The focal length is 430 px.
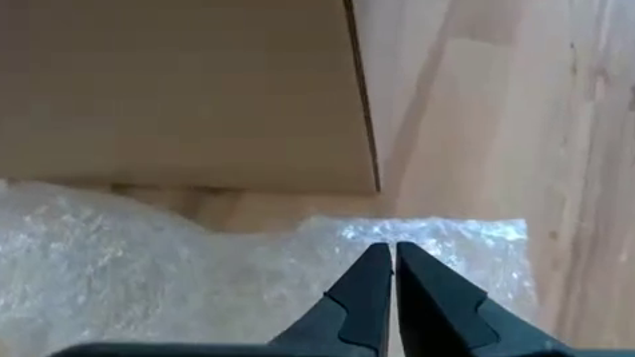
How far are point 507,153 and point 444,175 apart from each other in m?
0.038

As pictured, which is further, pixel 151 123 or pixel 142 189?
pixel 142 189

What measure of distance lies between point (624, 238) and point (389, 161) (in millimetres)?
129

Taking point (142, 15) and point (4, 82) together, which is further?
point (4, 82)

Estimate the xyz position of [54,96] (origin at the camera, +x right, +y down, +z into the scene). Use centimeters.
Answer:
(-10.5, -3.2, 18.2)

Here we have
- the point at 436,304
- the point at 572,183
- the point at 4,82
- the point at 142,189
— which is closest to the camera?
the point at 436,304

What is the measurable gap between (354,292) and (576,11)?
281 mm

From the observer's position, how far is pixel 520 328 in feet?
0.199

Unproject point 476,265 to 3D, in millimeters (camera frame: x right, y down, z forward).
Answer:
(82, 45, 214)

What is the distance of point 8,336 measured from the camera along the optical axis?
25.2 centimetres

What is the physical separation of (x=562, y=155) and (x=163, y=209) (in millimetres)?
232

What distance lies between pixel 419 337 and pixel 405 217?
153mm

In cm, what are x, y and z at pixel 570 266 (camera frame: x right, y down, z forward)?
(12.7, 4.4, 20.5)

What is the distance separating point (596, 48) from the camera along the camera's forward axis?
25.3 centimetres

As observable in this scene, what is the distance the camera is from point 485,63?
26.6cm

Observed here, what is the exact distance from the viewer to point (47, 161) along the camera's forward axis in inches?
9.91

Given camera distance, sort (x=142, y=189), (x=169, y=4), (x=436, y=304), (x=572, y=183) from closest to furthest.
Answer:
(x=436, y=304)
(x=169, y=4)
(x=572, y=183)
(x=142, y=189)

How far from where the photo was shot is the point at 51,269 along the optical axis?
0.841 ft

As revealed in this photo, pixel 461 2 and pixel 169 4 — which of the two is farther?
pixel 461 2

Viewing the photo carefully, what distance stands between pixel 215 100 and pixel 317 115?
38 mm

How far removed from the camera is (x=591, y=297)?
0.647ft

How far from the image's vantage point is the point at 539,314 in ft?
0.654

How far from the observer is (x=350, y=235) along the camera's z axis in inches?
9.19
